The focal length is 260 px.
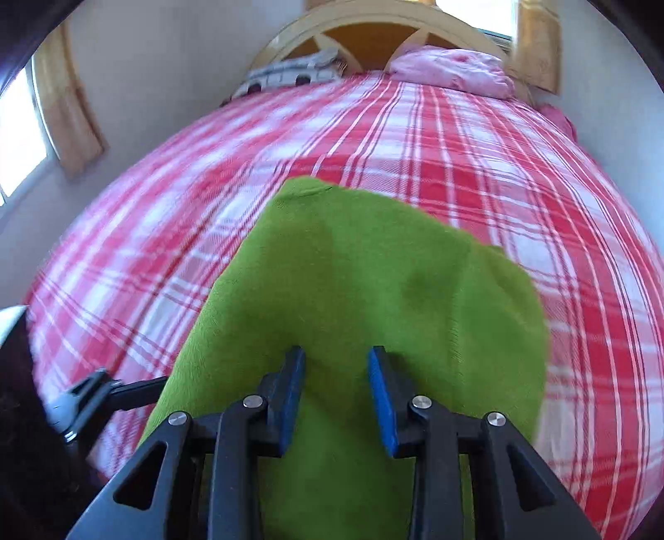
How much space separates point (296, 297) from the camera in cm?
14.0

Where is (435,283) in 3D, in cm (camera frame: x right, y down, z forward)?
(5.6, -0.1, 13.4)

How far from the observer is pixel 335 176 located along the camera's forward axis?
288 mm

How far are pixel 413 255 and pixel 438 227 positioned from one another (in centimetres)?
3.6

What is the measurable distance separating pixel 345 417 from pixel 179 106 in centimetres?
221.1

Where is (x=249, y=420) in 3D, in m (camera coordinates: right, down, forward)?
(-0.025, 0.040, 0.065)

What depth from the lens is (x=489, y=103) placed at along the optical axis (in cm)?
58.9

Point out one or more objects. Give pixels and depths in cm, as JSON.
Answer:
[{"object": "green garment", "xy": [373, 290], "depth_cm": 13.8}]

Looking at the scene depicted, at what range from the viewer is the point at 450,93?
2.125 ft

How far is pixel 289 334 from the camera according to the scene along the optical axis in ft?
0.421

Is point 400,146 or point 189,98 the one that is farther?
point 189,98

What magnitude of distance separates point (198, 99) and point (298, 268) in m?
2.229

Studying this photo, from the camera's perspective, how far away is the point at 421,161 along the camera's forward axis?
29.5 cm

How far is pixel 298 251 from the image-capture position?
15.9cm

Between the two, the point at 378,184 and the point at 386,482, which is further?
the point at 378,184

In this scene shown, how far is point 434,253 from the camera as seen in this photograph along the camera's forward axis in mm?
145

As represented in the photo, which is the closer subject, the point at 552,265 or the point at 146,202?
the point at 552,265

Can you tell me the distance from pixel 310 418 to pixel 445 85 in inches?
46.04
